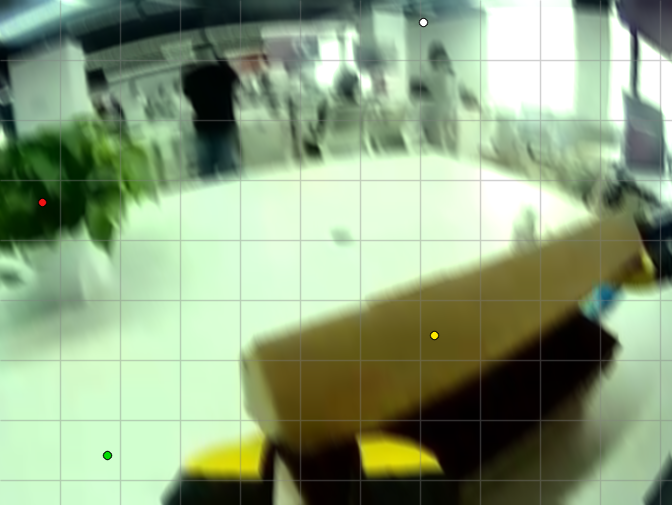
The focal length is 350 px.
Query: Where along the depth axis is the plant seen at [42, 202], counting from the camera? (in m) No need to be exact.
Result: about 0.35 m
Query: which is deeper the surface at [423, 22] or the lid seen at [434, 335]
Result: the surface at [423, 22]
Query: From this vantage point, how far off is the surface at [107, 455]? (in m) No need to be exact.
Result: about 0.24 m
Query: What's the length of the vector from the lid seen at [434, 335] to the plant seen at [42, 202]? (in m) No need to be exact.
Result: about 0.50 m
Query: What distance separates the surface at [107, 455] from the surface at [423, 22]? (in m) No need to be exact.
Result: about 7.13 m
